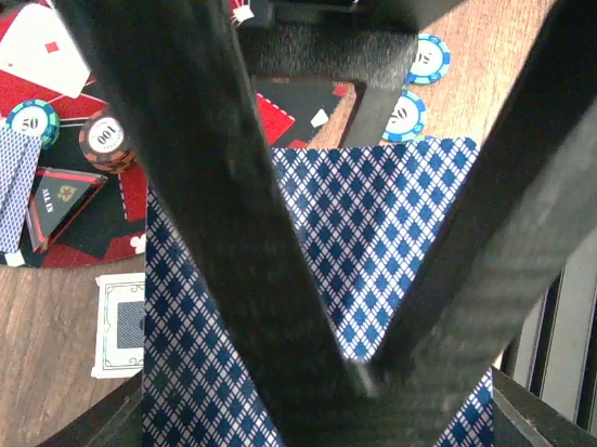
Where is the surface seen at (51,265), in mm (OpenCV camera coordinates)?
(-174, 30, 304)

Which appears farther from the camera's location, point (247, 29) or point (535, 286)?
point (247, 29)

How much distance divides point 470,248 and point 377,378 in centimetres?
1.9

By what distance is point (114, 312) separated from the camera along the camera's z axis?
273mm

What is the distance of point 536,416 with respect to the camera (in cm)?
6.2

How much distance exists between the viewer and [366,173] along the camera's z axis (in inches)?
3.02

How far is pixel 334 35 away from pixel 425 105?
0.636 ft

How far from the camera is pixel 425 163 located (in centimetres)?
7.6

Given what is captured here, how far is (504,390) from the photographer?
0.07 m

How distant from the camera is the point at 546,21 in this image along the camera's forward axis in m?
0.04

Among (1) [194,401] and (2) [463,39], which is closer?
(1) [194,401]

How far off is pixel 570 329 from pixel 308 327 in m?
0.28

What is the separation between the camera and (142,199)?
1.002 feet

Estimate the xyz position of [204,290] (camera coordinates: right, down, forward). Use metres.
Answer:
(-0.016, 0.011, 0.073)

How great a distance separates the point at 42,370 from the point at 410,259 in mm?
305

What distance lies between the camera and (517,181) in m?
0.04

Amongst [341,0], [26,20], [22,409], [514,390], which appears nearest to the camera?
[514,390]

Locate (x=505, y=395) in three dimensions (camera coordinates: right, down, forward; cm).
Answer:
(3.4, 2.8, 6.8)

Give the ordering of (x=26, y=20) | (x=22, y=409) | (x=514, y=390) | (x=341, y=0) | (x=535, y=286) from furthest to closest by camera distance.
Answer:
(x=26, y=20) > (x=22, y=409) > (x=341, y=0) > (x=514, y=390) > (x=535, y=286)

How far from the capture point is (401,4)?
10.2 cm

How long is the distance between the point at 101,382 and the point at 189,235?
0.29 meters

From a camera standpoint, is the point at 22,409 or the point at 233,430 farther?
the point at 22,409

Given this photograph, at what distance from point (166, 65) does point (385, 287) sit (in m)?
0.06
